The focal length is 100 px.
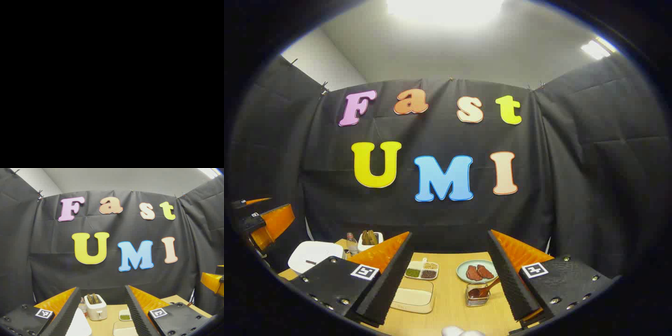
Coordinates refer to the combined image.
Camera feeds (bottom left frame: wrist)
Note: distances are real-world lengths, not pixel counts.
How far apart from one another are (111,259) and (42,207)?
1.110m

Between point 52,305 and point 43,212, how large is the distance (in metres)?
1.264

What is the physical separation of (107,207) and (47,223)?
0.716 m

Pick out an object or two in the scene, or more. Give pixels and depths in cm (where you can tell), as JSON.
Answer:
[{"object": "cream lidded box", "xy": [124, 331]}, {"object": "white rice cooker", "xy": [77, 330]}, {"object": "white toaster", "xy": [96, 307], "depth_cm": 57.6}]

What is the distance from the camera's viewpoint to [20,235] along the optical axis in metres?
0.678

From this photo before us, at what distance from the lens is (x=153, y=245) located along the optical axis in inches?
37.91

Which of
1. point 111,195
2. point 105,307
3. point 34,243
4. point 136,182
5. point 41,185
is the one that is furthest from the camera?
point 136,182

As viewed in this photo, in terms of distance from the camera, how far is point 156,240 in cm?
96.8

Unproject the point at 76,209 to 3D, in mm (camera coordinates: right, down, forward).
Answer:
(-389, -532, 948)

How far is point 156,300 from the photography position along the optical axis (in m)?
0.094

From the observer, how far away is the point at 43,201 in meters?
0.906

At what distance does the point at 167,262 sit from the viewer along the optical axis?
89.9 centimetres

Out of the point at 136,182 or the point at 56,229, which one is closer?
the point at 56,229

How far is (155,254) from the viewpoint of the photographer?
37.07 inches

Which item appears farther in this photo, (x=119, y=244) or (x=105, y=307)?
(x=119, y=244)

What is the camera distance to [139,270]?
36.89 inches

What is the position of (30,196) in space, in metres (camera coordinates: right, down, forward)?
(-0.984, -0.748, 0.703)

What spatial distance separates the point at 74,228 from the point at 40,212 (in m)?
0.568
